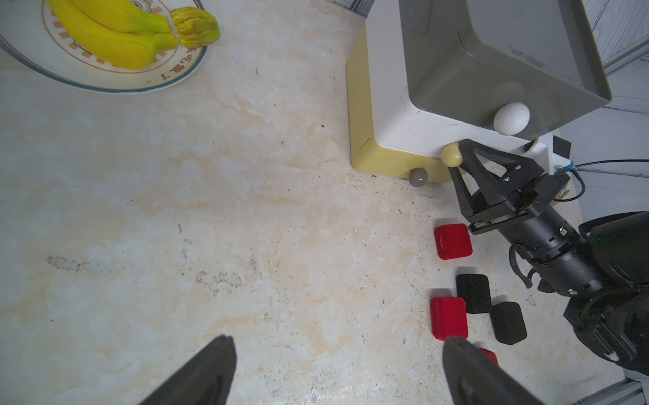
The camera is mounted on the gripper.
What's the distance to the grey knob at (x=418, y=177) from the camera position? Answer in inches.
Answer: 13.7
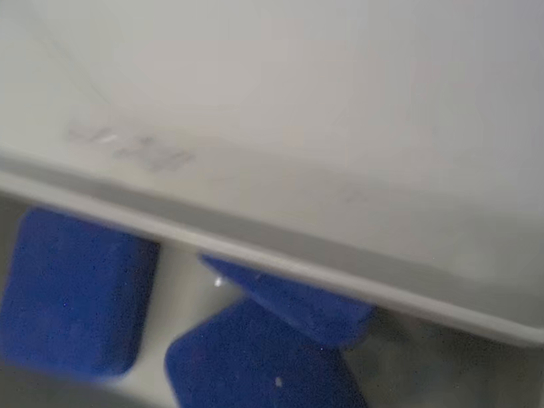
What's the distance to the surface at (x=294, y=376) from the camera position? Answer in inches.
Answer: 5.3
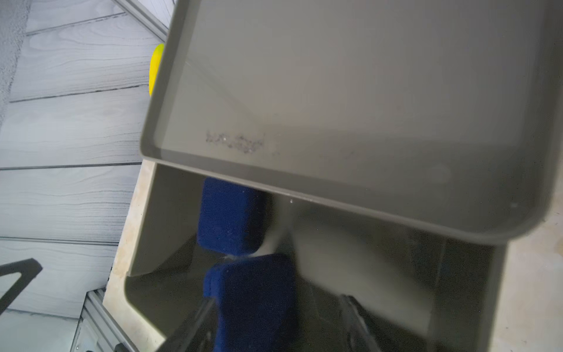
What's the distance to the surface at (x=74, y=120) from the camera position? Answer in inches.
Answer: 17.9
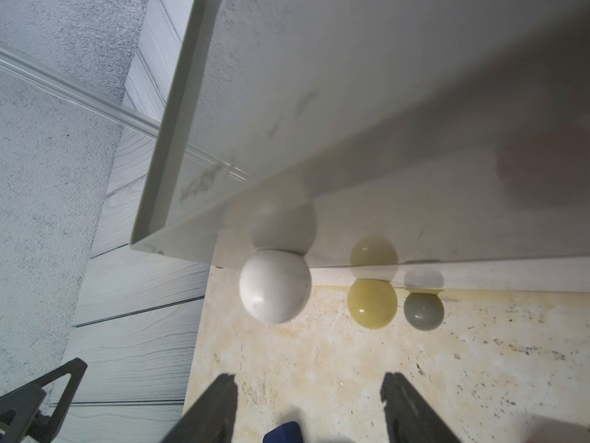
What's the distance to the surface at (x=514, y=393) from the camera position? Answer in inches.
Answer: 6.0
